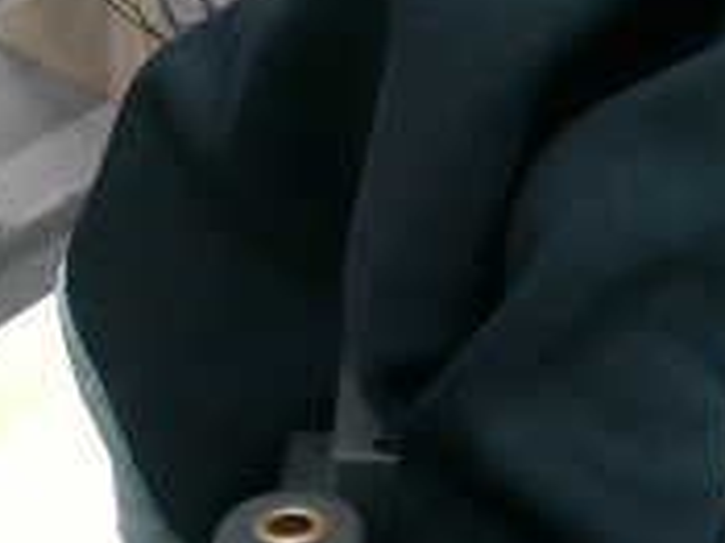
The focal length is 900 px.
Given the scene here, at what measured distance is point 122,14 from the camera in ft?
5.468

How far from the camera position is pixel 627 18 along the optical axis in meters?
0.076

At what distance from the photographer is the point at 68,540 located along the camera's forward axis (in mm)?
417

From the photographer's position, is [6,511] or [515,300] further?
[6,511]

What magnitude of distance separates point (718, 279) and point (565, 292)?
13 millimetres

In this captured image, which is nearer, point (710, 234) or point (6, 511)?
point (710, 234)

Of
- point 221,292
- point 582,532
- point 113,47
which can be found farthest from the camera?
point 113,47

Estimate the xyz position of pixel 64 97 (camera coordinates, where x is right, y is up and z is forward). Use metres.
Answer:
(-0.621, 0.360, 1.922)

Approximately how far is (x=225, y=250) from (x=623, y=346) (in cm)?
5.2

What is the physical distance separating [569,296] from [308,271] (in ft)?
0.127

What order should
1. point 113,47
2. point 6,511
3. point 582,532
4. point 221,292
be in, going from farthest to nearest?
1. point 113,47
2. point 6,511
3. point 221,292
4. point 582,532

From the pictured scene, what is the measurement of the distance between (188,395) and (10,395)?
439 millimetres

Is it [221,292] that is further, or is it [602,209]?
[221,292]

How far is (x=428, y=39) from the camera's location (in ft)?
0.261

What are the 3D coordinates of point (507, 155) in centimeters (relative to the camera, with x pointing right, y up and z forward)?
(1.2, 1.0, 7.7)

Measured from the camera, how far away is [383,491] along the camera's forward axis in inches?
3.18

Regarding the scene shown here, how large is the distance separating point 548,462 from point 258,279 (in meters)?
0.048

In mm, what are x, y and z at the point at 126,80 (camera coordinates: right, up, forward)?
(-473, 380, 1848)

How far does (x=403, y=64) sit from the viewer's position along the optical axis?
0.080 m

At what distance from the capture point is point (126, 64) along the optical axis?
1.814 m

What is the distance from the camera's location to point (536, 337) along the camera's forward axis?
0.070m

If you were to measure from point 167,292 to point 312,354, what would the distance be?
0.81 inches

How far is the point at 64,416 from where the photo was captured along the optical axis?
47.5cm
